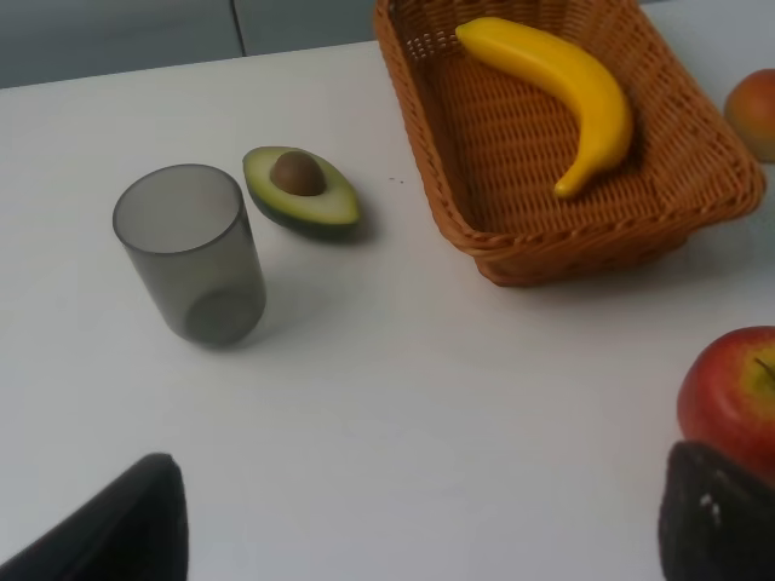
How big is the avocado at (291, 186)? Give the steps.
Physical size ≈ 8.9 cm
Edges: (243, 164), (359, 218)
Size in pixels = √((359 − 243)² + (218 − 164)²) = 128 px
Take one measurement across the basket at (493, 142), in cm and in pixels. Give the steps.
Physical size ≈ 19.3 cm
Edges: (417, 160), (689, 75)
Size in pixels = √((689 − 417)² + (160 − 75)²) = 285 px
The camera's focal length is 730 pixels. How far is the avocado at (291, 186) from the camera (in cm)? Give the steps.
Distance from the camera = focal length × physical size / size in pixels = 730 × 8.9 / 128 = 50.8 cm
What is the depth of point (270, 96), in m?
0.621
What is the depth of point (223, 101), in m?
0.618
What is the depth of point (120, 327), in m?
0.474
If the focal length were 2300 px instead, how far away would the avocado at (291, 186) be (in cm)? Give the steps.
Distance from the camera = focal length × physical size / size in pixels = 2300 × 8.9 / 128 = 159.9 cm
